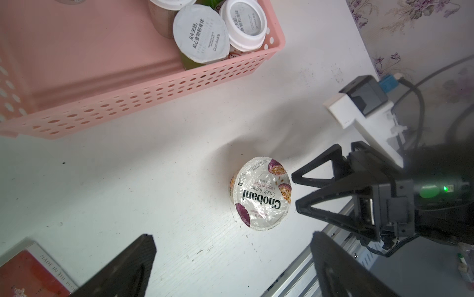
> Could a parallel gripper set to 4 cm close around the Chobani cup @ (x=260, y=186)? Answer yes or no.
No
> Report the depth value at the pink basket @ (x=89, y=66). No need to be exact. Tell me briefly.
The camera sees the pink basket @ (x=89, y=66) at a depth of 22 cm.
